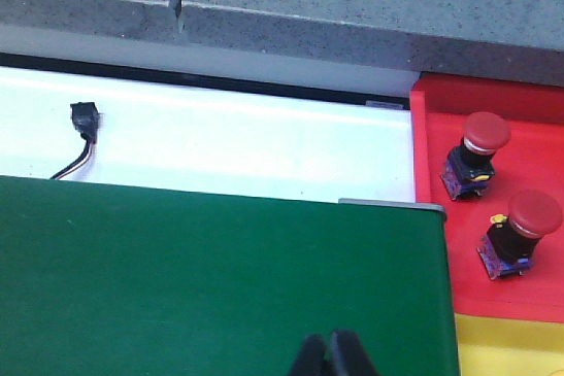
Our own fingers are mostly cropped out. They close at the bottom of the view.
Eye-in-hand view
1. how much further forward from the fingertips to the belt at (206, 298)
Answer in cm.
18.1
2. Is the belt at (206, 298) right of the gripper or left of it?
left
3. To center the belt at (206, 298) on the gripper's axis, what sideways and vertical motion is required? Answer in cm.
7.8 left, 7.5 down
